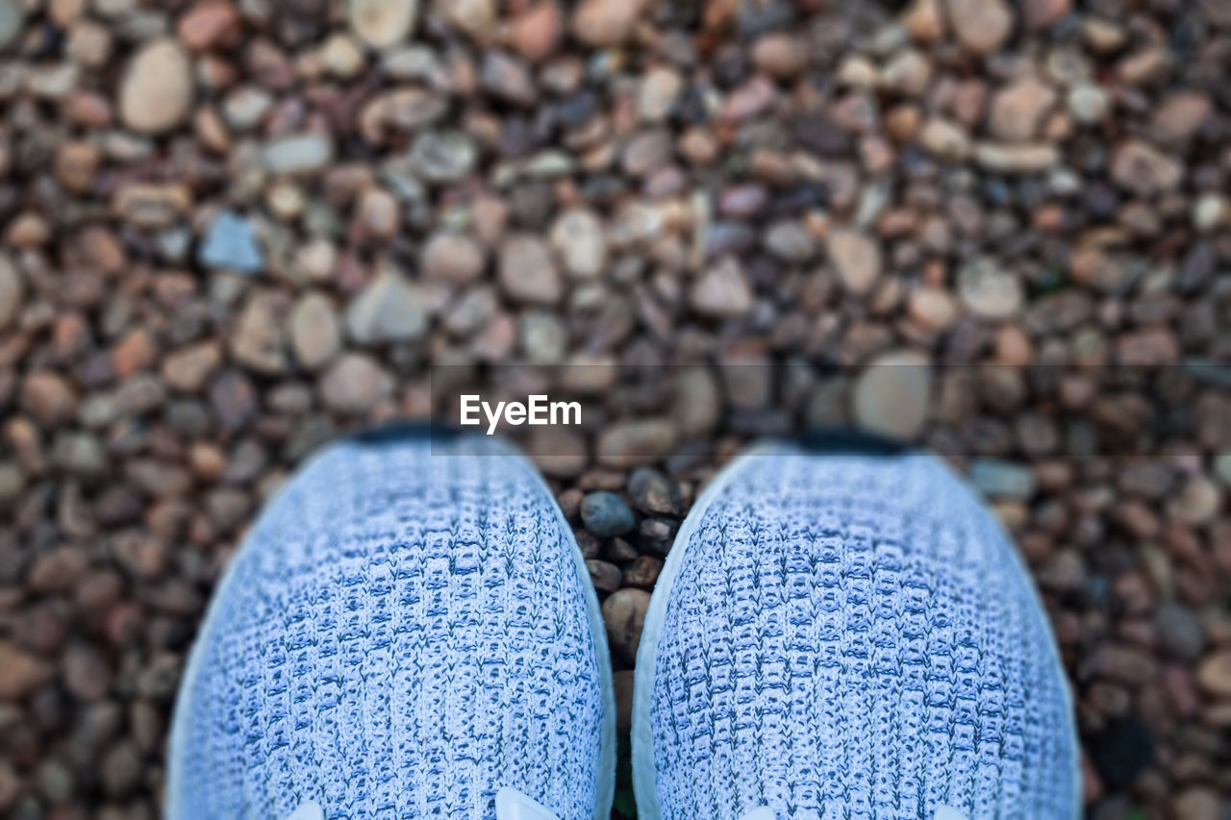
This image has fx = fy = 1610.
0.8 cm of clearance, enough for the pebble at <157, 87>?

no

Which is farther out, the pebble at <157, 87> or the blue knit sneaker at <847, 652>?

the pebble

I'm about to grab the blue knit sneaker at <847, 652>. How wide is it?

roughly 9.7 cm

Calculate the distance from the blue knit sneaker at <847, 652> to the pebble at <157, 87>.

roughly 24.0 cm

